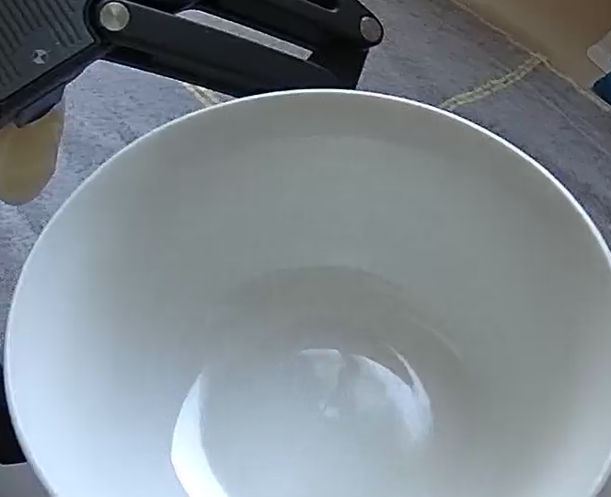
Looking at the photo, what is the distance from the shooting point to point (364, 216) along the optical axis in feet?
0.451

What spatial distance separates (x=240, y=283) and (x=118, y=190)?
31 mm

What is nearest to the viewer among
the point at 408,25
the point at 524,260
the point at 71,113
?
the point at 524,260

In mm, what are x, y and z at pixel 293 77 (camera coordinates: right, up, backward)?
(-3, 42, -167)

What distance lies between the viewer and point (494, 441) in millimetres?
114

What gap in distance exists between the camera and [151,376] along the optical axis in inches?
5.01

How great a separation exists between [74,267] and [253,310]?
0.038m

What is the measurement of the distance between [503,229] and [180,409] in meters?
0.069

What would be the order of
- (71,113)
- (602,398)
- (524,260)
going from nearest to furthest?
(602,398)
(524,260)
(71,113)

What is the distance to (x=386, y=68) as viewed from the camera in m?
0.331

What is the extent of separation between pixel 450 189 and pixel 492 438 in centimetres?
4.6

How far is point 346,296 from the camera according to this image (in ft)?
0.460

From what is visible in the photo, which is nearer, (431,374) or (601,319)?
(601,319)

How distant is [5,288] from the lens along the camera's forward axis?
0.244m

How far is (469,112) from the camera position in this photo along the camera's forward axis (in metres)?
0.314

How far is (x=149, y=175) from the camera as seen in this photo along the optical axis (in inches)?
5.03

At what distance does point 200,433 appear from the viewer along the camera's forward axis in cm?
12.8

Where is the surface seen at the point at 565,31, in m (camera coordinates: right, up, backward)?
(0.147, 0.130, -0.370)

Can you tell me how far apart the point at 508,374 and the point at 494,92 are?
9.26 inches

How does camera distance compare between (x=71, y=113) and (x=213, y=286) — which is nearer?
(x=213, y=286)

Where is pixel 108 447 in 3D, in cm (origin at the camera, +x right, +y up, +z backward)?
(-3.3, -3.2, -11.0)

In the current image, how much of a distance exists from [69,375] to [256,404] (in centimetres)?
3.8

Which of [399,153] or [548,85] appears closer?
[399,153]
